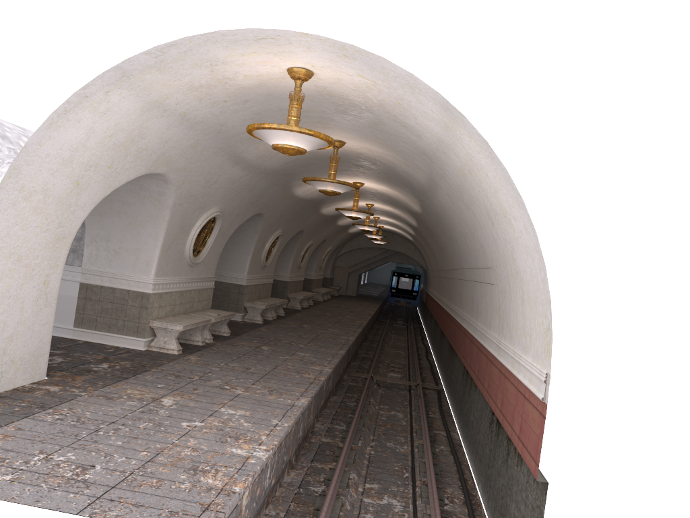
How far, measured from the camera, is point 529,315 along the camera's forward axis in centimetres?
622

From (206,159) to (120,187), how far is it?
1.50m

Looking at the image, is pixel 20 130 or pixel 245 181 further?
pixel 20 130

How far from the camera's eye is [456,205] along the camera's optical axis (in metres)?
9.46

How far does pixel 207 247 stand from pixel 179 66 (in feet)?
20.6

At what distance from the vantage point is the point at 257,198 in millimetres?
13306

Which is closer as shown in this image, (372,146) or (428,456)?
(428,456)

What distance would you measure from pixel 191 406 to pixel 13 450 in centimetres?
232

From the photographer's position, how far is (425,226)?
17519mm

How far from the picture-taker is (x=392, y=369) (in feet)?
54.9

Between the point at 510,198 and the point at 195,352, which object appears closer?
the point at 510,198

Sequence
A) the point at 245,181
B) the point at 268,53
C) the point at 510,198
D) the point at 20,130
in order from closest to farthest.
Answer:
the point at 510,198 < the point at 268,53 < the point at 245,181 < the point at 20,130

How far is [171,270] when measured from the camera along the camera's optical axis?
35.6 feet

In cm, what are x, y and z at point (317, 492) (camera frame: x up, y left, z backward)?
(-300, 35, -768)

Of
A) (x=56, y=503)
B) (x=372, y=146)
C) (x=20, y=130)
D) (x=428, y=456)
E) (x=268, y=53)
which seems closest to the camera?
(x=56, y=503)

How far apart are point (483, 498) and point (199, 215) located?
6.80 m

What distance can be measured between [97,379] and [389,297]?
1309 inches

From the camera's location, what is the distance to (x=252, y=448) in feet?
19.4

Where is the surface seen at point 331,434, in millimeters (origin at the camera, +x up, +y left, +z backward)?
(-3034, 240, -10368)

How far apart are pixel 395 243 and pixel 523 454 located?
2855 centimetres

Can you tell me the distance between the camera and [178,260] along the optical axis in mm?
11102

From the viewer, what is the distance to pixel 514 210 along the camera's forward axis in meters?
5.81

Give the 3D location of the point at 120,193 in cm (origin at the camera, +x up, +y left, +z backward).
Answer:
(106, 363, -968)
